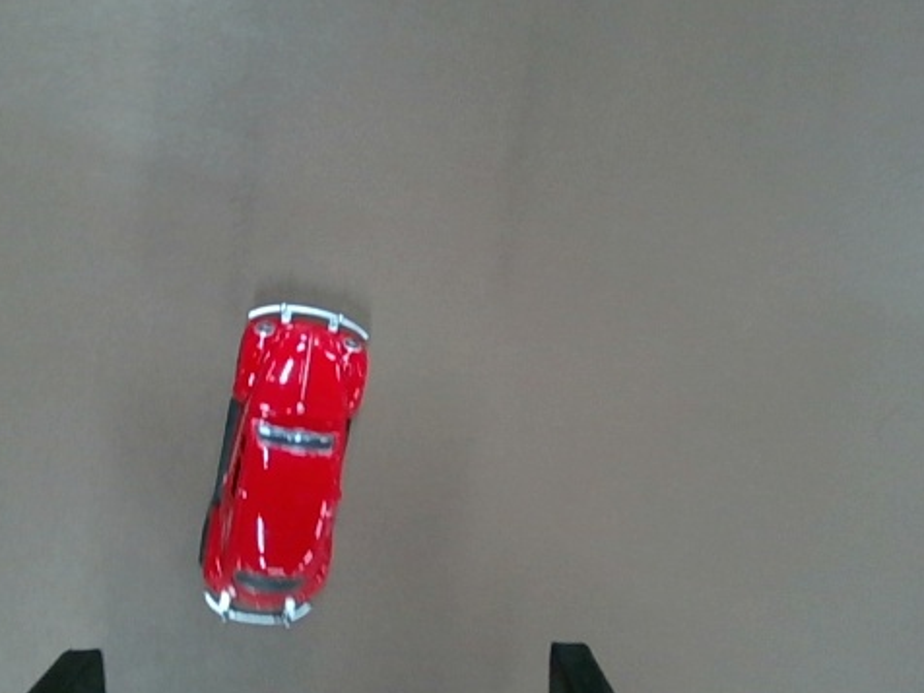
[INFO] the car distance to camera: 252mm
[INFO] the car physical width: 43mm
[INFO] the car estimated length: 119mm
